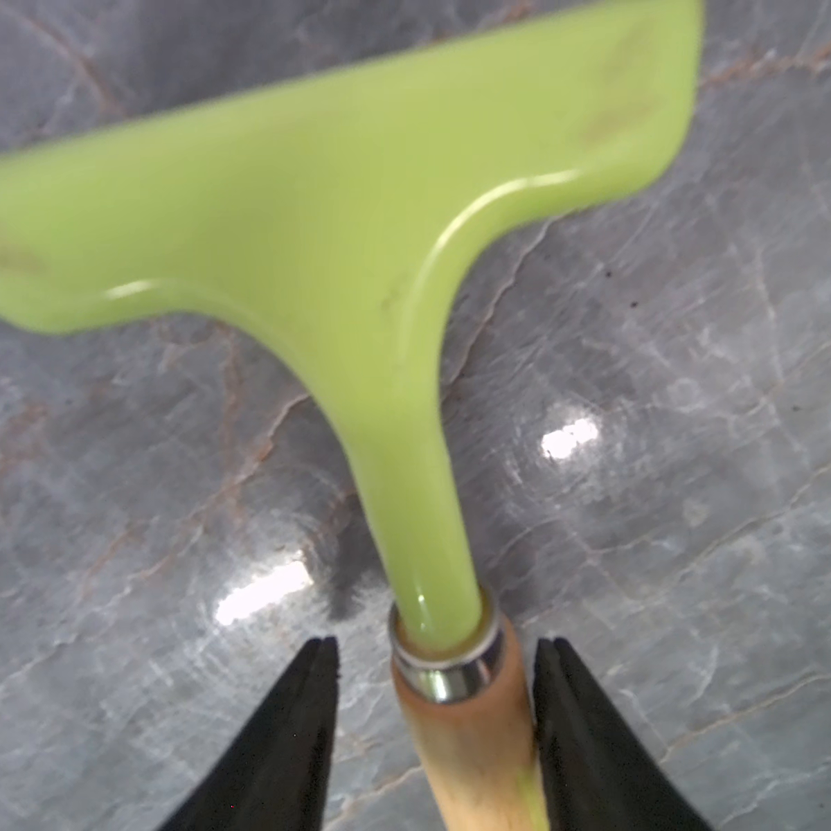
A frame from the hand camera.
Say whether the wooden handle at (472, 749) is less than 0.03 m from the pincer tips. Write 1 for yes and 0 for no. 1
